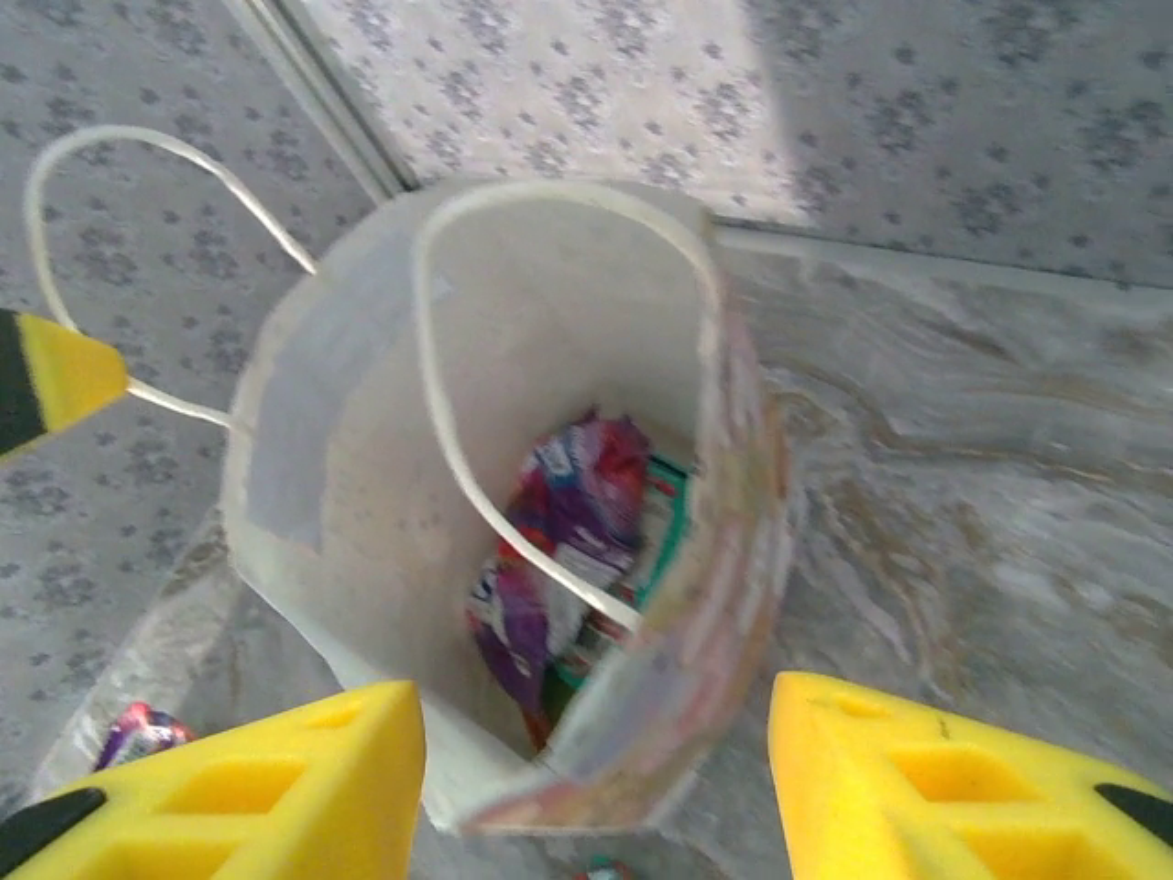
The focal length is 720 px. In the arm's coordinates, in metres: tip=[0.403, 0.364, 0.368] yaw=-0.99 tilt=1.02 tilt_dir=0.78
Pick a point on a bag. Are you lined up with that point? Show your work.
Bag: pixel (559, 297)
Spot straight below the gripper: (798, 829)
Offset right in the image ≈ -0.058 m
Offset up in the image ≈ 0.212 m
Image right, in the arm's axes = (cos(yaw), sin(yaw)) = (cos(-0.99), sin(-0.99)) = (0.549, -0.836)
Image up, in the arm's axes = (-sin(yaw), cos(yaw)) = (0.836, 0.549)
Move = offset right · image right + offset up · image up = -0.058 · (0.549, -0.836) + 0.212 · (0.836, 0.549) = (0.145, 0.165) m
Target = tip + move = (0.403, 0.364) + (0.145, 0.165) = (0.548, 0.529) m
Length of the move = √(0.145² + 0.165²) = 0.220 m
Lined up (within 0.02 m)? 0.220 ≥ 0.02, so no
